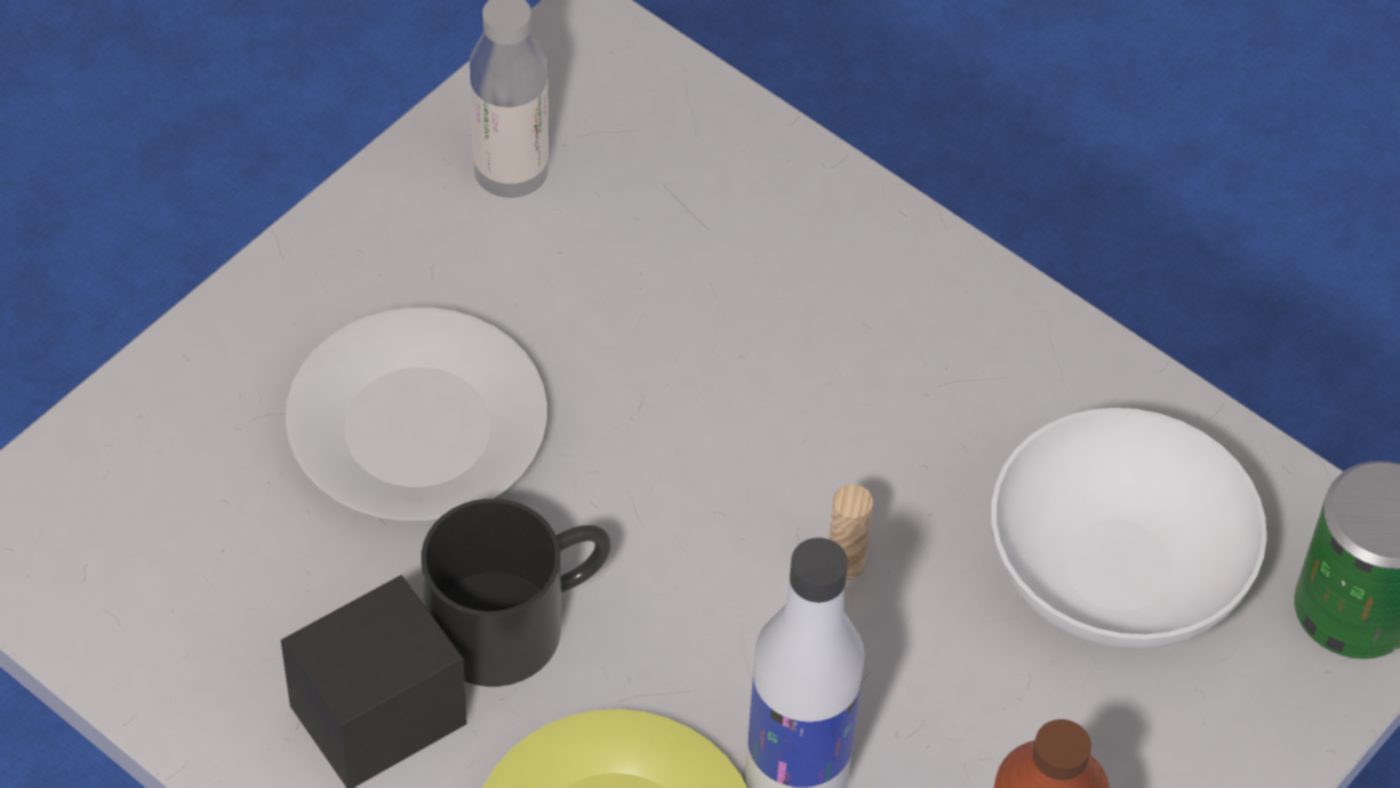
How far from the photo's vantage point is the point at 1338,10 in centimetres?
335.4

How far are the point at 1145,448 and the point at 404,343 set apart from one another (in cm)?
46.6

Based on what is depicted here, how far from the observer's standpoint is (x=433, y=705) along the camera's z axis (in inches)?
75.48

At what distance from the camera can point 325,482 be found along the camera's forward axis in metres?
2.033

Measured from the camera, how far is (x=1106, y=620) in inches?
79.04

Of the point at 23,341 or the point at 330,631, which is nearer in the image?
the point at 330,631

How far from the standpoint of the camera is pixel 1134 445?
2053 millimetres

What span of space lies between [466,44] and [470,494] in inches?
52.21

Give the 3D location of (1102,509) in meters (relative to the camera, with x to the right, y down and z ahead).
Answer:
(0.247, 0.071, 2.054)

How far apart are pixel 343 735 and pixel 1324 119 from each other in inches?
65.89

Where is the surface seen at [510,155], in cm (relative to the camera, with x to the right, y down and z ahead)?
(-12.2, -15.3, 215.3)

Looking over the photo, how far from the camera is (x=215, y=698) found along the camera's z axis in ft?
6.447

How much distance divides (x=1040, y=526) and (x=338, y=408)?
17.29 inches

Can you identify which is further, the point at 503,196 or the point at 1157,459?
the point at 503,196

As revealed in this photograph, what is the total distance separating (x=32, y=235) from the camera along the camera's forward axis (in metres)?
3.143

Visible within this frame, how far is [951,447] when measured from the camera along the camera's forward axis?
2.084 meters

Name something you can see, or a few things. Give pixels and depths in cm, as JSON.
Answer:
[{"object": "bowl", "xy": [1127, 527], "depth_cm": 204.8}, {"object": "plate", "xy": [415, 413], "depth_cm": 208.2}]

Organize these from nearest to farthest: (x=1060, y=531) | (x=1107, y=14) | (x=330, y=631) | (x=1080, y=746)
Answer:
(x=1080, y=746)
(x=330, y=631)
(x=1060, y=531)
(x=1107, y=14)
